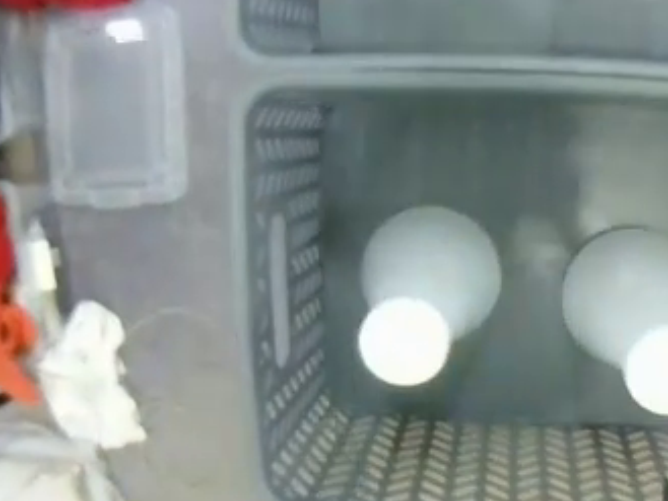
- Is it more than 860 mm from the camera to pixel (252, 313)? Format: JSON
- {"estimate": false}
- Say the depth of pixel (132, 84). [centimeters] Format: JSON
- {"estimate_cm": 141.0}
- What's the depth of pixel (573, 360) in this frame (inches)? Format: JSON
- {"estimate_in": 17.4}
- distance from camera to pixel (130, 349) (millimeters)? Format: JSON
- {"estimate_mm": 1519}
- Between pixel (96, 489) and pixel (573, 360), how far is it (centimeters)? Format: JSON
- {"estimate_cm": 144.2}
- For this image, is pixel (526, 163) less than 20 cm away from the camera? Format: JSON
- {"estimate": false}
